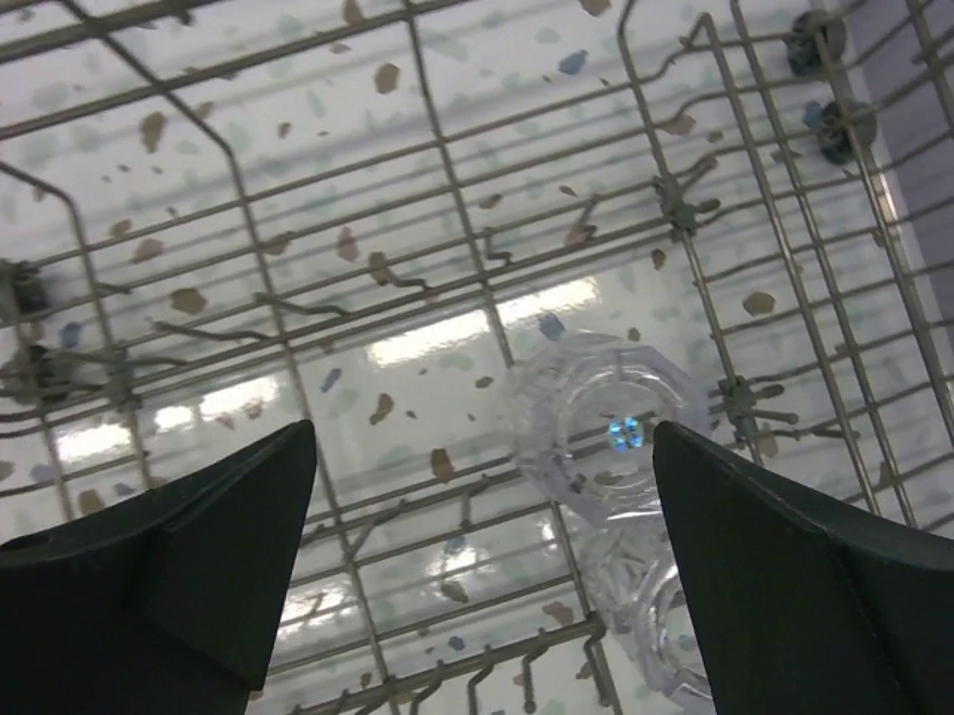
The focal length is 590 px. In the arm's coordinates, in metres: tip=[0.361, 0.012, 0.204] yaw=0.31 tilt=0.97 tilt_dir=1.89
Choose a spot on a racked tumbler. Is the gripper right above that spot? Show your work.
Racked tumbler: pixel (601, 425)
Going straight down, the gripper lands at: (488, 427)
Offset right in the picture: about 0.042 m
Offset up in the picture: about 0.002 m
Picture right, in the arm's axes = (cos(yaw), sin(yaw)) = (cos(0.31), sin(0.31)) = (0.952, 0.305)
Picture up, in the arm's axes = (-sin(yaw), cos(yaw)) = (-0.305, 0.952)
Move = offset right * picture right + offset up * picture up = 0.042 * (0.952, 0.305) + 0.002 * (-0.305, 0.952) = (0.039, 0.015) m
Goal = tip + move = (0.361, 0.012) + (0.039, 0.015) = (0.400, 0.027) m
Length of the move = sqrt(0.039^2 + 0.015^2) = 0.042 m
Lined up (within 0.02 m)? 0.042 >= 0.02, so no
